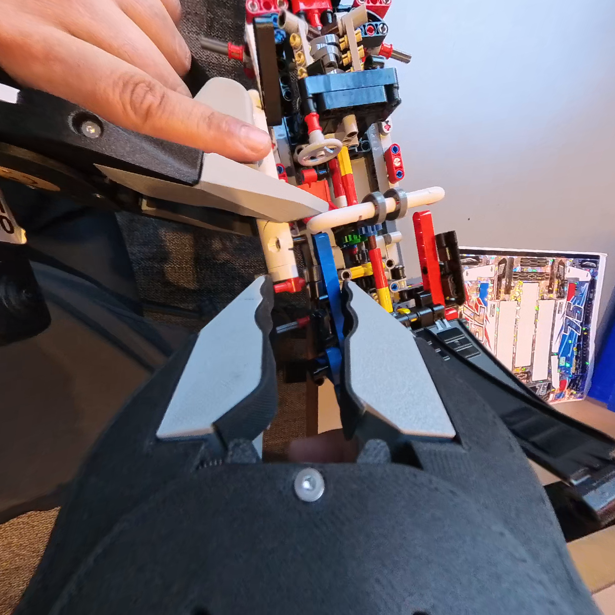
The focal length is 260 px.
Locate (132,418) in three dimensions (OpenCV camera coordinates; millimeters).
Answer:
(-44, 28, 65)

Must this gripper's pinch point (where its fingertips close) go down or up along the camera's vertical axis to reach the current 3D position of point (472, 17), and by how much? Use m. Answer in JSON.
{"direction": "up", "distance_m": 0.210}

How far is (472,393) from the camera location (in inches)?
2.87

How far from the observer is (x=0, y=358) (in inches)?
8.68

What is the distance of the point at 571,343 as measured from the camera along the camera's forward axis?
0.275 m

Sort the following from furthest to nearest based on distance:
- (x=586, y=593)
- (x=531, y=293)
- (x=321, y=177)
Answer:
(x=531, y=293) → (x=321, y=177) → (x=586, y=593)

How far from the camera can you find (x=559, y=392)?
0.277 m

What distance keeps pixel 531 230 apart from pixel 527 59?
14.1cm

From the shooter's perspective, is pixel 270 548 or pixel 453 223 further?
pixel 453 223

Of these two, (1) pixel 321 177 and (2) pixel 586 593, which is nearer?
(2) pixel 586 593

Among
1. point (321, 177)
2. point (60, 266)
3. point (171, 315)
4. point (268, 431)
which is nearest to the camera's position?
point (321, 177)

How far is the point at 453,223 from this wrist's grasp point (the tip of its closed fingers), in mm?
151

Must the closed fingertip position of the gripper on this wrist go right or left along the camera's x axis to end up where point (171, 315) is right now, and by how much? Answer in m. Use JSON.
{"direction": "left", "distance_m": 0.368}

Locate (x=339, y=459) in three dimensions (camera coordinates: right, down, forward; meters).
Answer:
(0.018, 0.087, 0.148)

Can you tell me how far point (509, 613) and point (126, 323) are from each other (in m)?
0.340

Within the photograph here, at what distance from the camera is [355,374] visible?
0.079 m

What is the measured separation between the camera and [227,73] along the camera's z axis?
744 millimetres

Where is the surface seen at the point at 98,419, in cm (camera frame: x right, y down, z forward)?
(-20.0, 10.8, 24.7)

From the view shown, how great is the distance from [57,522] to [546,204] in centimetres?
36.2

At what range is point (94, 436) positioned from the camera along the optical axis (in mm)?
246

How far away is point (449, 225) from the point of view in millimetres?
217

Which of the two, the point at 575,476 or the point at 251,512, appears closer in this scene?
the point at 251,512

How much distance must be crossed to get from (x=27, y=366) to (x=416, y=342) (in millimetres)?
317

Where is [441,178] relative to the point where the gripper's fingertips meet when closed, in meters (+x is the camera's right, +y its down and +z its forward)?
(0.110, -0.091, 0.057)

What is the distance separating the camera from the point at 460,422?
0.215 feet

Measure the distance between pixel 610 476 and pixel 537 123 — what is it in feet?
0.935

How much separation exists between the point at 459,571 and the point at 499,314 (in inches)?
10.19
